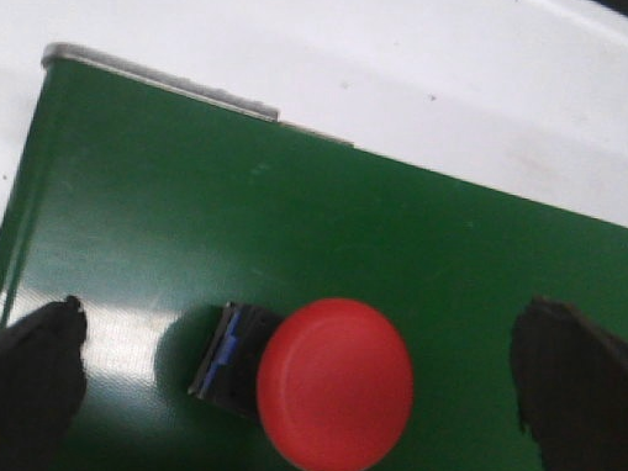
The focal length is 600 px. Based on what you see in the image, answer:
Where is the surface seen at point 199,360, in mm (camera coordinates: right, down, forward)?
(-37, 41, 200)

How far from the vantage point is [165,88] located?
20.5 cm

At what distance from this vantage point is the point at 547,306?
0.098 metres

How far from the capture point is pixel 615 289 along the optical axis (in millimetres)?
273

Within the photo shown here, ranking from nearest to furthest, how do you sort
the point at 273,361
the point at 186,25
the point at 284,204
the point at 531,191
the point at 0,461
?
1. the point at 0,461
2. the point at 273,361
3. the point at 284,204
4. the point at 186,25
5. the point at 531,191

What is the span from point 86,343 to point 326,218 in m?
0.091

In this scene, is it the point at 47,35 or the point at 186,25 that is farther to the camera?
the point at 186,25

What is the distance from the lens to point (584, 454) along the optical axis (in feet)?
0.278

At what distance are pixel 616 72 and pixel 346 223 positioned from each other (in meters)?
0.271

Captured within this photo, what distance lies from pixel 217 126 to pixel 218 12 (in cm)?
10.9

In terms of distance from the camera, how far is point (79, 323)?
0.100 meters

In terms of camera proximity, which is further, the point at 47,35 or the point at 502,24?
the point at 502,24

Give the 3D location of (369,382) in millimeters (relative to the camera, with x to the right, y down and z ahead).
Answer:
(14, 37, 154)

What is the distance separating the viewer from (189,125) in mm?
208

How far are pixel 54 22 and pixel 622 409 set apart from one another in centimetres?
26.5

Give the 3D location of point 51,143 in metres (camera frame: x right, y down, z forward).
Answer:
(-0.083, -0.029, 0.191)

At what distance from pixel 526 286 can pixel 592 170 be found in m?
0.158

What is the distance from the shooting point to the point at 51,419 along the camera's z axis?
0.091 m

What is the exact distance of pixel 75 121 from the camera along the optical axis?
0.193 meters

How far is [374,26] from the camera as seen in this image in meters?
0.328

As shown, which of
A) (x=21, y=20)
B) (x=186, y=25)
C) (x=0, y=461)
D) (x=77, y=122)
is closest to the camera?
(x=0, y=461)

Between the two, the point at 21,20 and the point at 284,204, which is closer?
the point at 284,204

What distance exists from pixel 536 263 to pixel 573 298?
0.024 m
